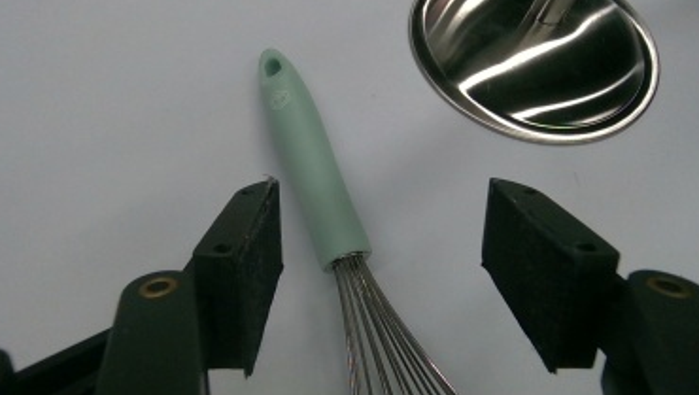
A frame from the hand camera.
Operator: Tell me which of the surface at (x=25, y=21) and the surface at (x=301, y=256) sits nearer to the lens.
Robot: surface at (x=301, y=256)
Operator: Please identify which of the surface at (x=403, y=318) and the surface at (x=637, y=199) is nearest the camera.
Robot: surface at (x=403, y=318)
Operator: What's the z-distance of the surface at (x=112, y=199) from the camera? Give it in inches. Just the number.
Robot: 7.7
